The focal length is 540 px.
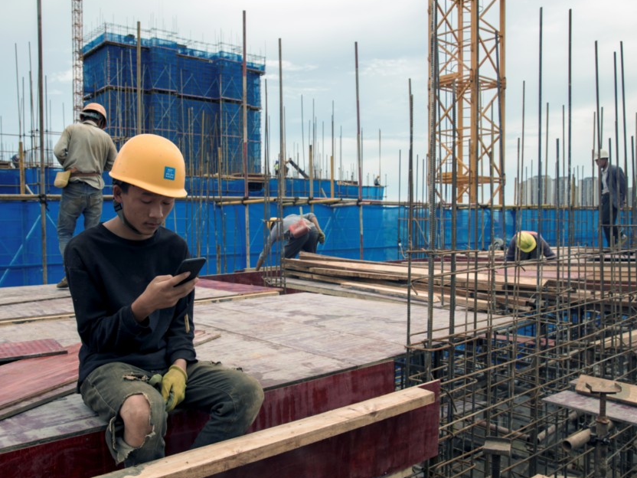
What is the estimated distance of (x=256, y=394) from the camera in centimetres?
266

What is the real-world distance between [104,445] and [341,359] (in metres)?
1.72

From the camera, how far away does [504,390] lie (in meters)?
8.06

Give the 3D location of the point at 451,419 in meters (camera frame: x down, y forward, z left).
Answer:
(1.41, 4.21, -1.04)

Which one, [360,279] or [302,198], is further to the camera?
[302,198]

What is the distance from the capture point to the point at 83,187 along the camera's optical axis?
19.9 ft

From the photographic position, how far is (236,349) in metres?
3.95

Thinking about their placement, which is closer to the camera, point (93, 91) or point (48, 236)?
point (48, 236)

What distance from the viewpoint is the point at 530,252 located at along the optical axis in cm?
1029

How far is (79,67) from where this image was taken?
4249 cm

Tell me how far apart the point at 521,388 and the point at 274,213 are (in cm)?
835

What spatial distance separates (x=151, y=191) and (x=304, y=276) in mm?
6624

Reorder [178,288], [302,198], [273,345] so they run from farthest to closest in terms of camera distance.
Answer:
[302,198]
[273,345]
[178,288]

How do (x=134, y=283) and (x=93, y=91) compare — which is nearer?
(x=134, y=283)

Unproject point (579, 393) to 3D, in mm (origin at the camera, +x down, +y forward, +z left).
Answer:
(1208, 4244, -2036)

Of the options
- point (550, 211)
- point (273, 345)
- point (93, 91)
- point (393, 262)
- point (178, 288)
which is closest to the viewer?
point (178, 288)

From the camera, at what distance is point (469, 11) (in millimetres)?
24671

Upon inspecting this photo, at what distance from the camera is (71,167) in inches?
231

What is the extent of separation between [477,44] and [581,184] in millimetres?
12180

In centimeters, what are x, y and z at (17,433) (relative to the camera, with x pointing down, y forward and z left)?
(89, 241, 138)

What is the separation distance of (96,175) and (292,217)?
17.7 feet

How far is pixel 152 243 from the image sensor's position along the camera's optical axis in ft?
9.27

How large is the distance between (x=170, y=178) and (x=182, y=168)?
4.1 inches
